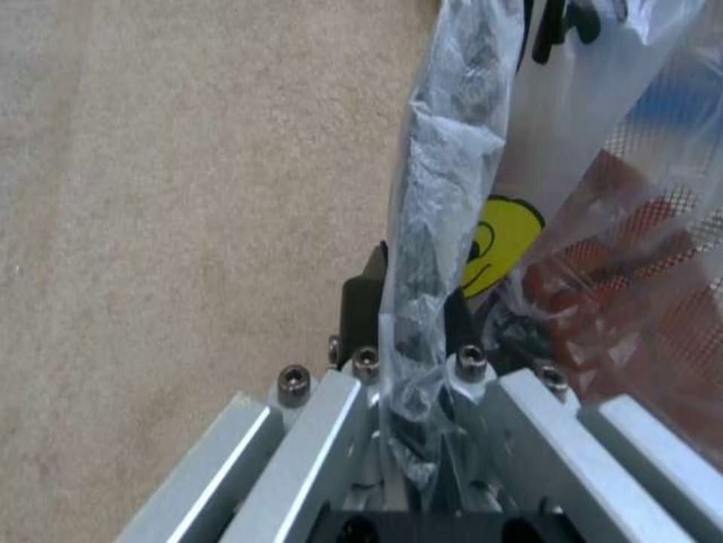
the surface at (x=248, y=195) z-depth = 0.382 m.
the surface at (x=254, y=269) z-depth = 0.362 m.
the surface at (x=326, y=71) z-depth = 0.432 m.
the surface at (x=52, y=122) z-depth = 0.395 m.
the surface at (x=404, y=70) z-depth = 0.440 m.
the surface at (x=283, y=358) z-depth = 0.346 m.
